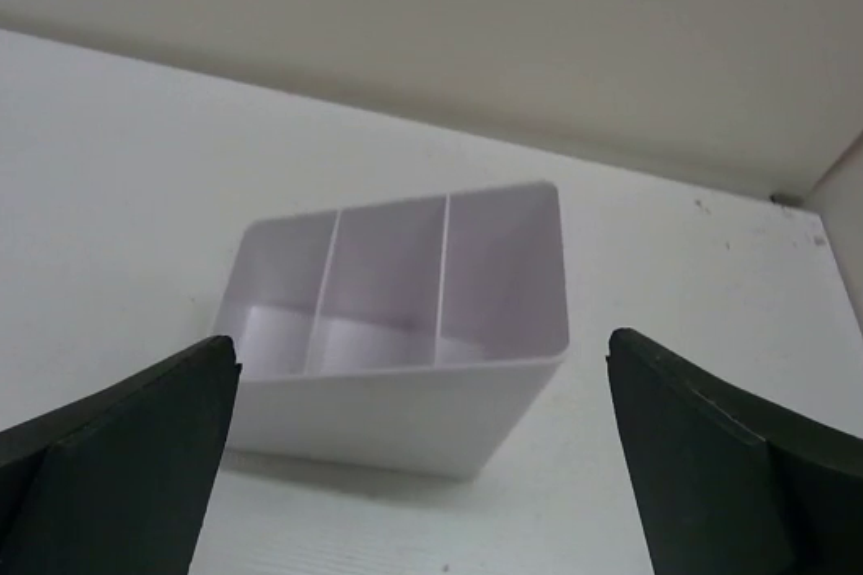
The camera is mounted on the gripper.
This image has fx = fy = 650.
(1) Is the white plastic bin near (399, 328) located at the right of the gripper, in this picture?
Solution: No
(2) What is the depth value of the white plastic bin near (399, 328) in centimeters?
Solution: Relative to the camera, the white plastic bin near (399, 328) sits at a depth of 37.9 cm.
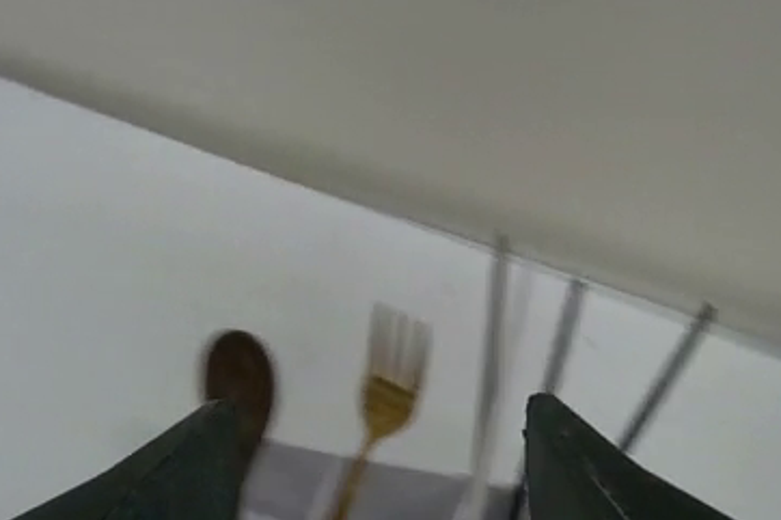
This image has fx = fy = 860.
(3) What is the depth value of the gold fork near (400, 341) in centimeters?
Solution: Relative to the camera, the gold fork near (400, 341) sits at a depth of 47.3 cm.
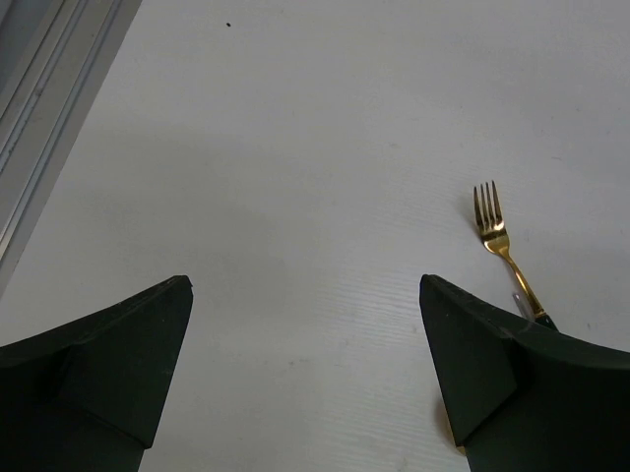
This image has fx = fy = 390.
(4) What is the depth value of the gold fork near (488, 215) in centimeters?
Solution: Relative to the camera, the gold fork near (488, 215) sits at a depth of 30.7 cm.
